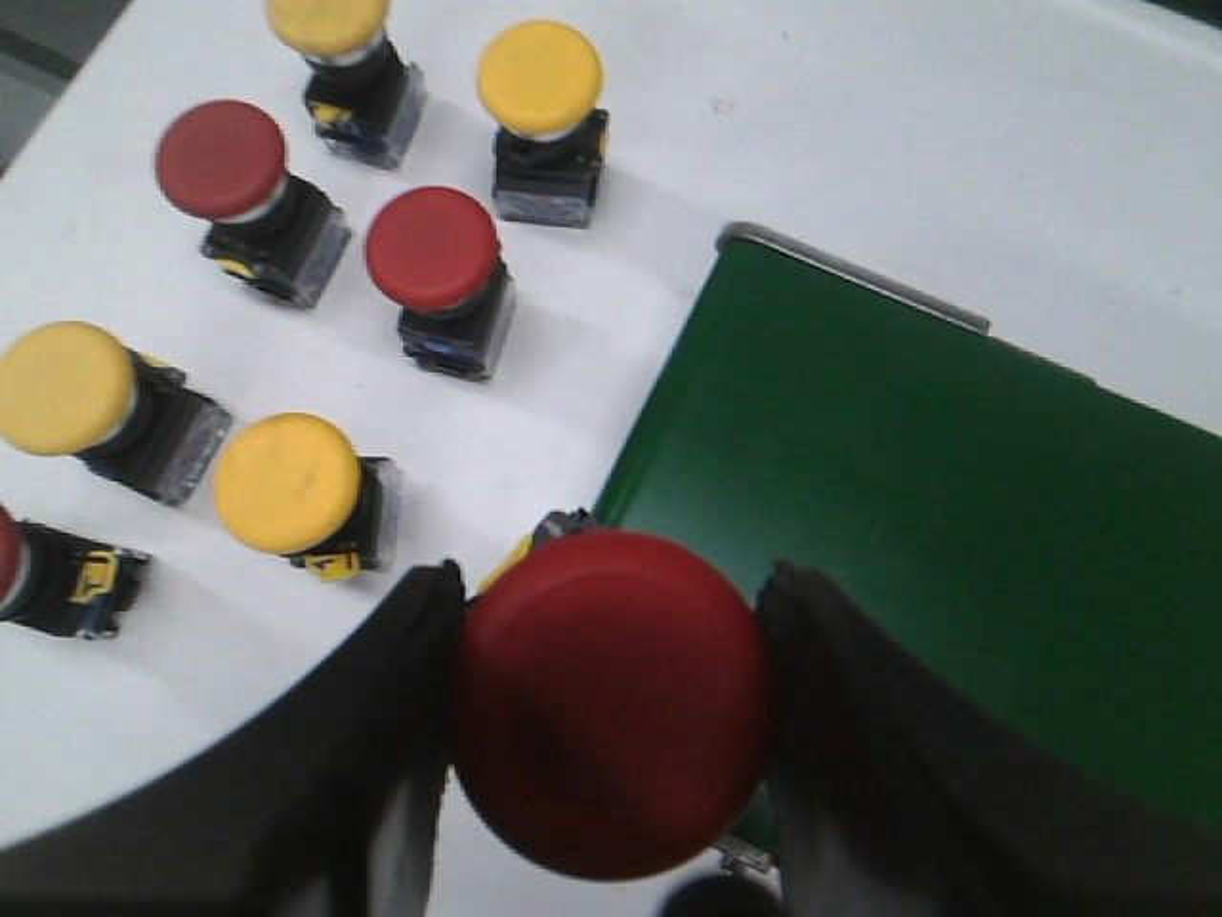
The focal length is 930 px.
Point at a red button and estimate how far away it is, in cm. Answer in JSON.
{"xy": [613, 725], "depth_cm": 10.8}
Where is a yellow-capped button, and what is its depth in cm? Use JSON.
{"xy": [541, 71], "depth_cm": 28.2}
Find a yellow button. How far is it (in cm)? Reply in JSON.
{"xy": [69, 373], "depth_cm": 25.8}
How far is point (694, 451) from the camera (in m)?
0.258
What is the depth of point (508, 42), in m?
0.285
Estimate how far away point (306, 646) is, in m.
0.313
